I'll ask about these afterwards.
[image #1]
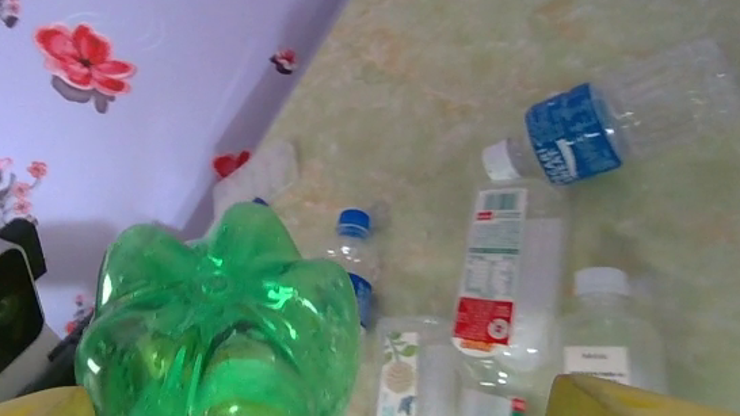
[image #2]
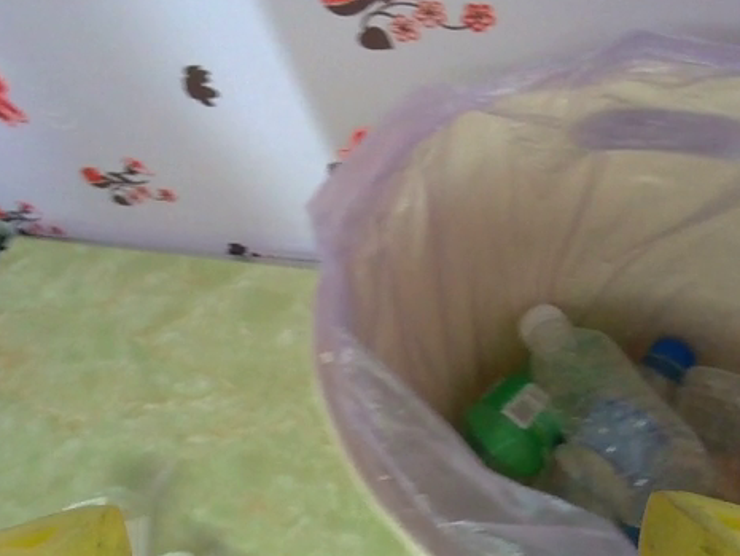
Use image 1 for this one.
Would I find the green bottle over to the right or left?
Left

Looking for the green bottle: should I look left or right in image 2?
Right

